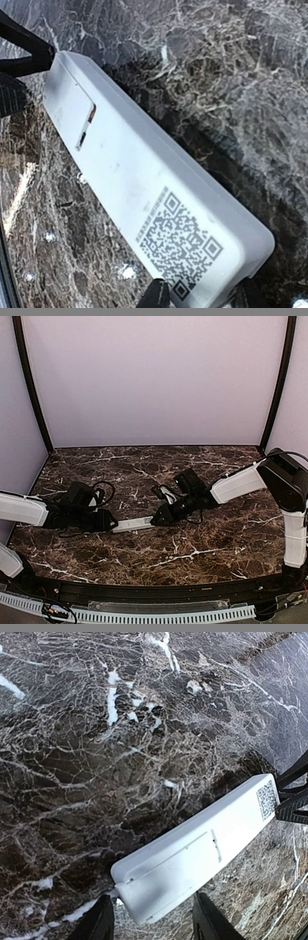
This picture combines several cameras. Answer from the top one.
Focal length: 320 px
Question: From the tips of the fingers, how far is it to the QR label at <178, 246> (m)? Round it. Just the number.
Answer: 0.02

